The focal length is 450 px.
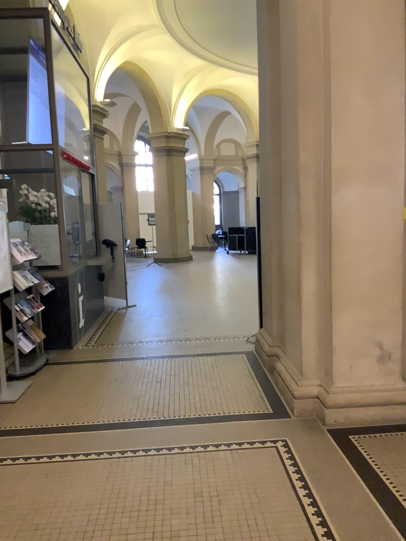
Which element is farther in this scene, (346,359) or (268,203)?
(268,203)

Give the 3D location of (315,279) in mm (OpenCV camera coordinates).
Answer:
(851, 109, 3377)

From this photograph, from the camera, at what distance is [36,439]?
3229 millimetres

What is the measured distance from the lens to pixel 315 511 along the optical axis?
7.66ft

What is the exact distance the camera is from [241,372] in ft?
14.7

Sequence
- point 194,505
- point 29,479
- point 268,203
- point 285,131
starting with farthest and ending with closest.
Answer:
point 268,203, point 285,131, point 29,479, point 194,505

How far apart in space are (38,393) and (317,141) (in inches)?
127

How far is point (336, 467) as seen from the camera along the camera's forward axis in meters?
2.74

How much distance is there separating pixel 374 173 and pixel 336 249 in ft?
2.00

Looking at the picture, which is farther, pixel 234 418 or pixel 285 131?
pixel 285 131

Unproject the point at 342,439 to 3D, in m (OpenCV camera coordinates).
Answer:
(0.97, 1.21, 3.10)

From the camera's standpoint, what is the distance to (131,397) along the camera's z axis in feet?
12.9

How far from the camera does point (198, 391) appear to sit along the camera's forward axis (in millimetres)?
4031

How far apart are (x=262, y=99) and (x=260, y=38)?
1.67 feet

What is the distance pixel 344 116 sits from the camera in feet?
10.4

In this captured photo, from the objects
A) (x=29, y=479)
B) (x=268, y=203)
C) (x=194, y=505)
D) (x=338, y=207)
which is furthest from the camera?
(x=268, y=203)

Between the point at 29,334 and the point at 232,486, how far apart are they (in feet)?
9.63

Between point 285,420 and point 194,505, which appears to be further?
point 285,420

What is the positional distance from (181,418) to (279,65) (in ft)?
9.89

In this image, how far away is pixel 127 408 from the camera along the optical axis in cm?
372

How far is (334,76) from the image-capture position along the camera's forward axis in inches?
124

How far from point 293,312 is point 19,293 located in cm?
279

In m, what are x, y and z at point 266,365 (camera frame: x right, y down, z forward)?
(0.63, 0.99, 4.40)
